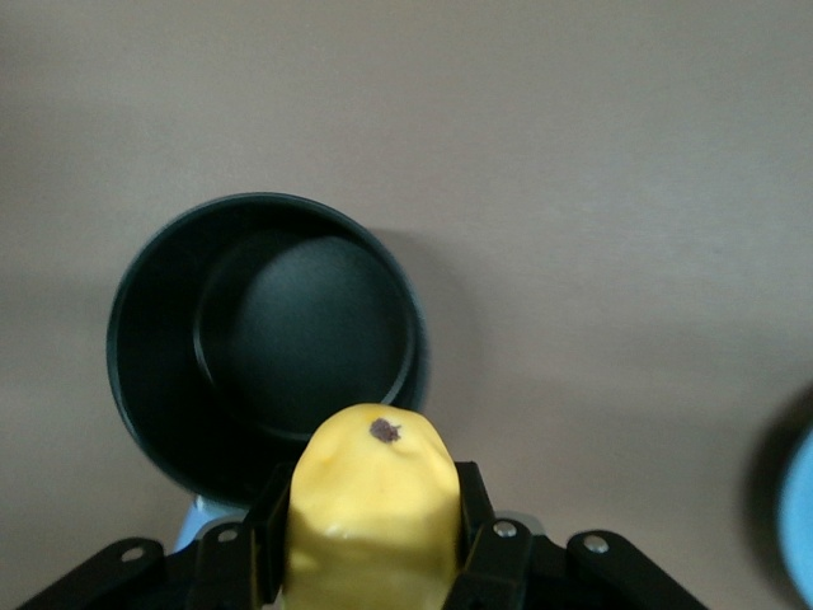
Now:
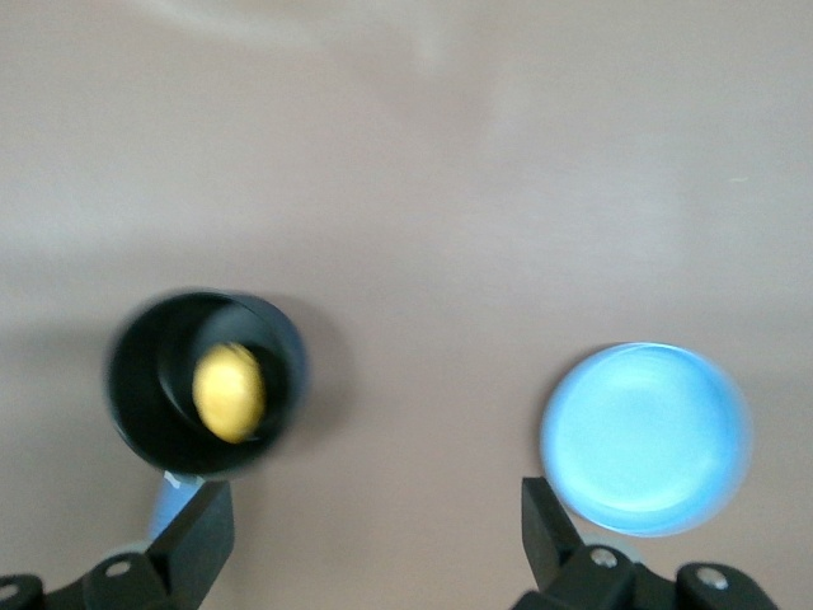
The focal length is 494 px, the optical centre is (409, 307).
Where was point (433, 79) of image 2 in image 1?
out of view
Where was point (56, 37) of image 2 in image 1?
out of view
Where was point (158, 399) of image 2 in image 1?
[188, 388]
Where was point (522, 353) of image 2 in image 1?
[756, 370]
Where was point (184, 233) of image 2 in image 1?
[250, 134]
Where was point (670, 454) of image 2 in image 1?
out of view
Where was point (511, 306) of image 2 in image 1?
[748, 294]
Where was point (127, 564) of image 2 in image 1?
on the gripper
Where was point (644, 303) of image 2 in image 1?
out of view
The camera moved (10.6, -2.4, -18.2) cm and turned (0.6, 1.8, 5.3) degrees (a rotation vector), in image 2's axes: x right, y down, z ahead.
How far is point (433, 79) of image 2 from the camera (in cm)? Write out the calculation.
In image 1: out of view, so can't triangulate
Estimated depth ~ 49.2 cm
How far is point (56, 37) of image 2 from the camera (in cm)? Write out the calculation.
In image 1: out of view, so can't triangulate
Estimated depth ~ 49.0 cm
